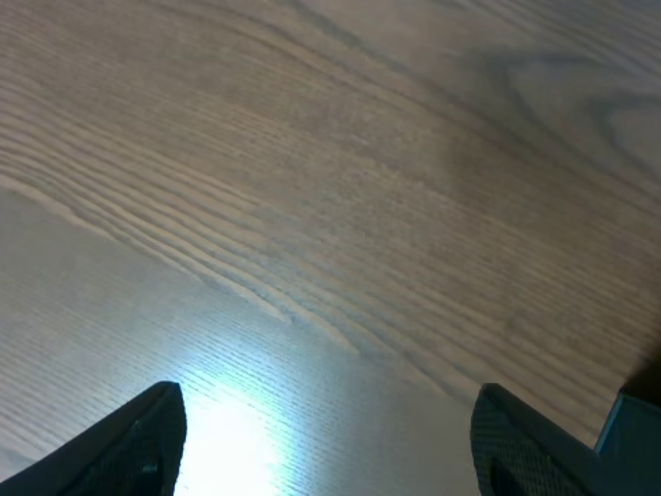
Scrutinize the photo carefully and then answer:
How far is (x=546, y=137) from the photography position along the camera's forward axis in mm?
351

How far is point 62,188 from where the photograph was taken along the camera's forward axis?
0.369 m

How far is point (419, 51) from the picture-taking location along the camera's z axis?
0.361 metres

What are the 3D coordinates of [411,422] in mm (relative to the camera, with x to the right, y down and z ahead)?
(62, 134, 344)

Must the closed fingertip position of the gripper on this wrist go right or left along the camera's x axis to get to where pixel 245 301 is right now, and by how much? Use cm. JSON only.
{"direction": "left", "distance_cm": 6.5}

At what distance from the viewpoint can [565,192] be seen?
0.348 meters

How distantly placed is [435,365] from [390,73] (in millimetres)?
234

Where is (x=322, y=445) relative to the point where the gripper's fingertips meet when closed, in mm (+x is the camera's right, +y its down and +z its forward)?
(-4, 120, 251)

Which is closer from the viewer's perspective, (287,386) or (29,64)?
(287,386)

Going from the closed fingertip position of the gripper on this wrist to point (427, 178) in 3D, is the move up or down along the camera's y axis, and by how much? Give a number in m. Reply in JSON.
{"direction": "up", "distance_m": 0.089}

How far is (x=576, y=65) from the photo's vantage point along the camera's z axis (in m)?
0.353

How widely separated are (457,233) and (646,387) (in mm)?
181

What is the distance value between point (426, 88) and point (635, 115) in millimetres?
163

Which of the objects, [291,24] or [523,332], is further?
[291,24]

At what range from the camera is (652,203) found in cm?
34.4

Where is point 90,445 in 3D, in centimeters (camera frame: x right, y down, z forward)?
(-3.6, 2.9, 6.5)

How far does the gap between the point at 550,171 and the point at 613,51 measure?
10.8 centimetres

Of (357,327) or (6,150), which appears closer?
(357,327)

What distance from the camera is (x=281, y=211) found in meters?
0.358

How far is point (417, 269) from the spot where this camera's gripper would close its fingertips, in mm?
265

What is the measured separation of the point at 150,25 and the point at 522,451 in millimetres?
416

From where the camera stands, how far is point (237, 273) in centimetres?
35.7

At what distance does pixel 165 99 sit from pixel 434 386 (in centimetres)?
31.7

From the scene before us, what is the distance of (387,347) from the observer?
0.348m

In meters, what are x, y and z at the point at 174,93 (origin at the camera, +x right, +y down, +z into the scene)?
(-0.130, -0.129, 0.369)
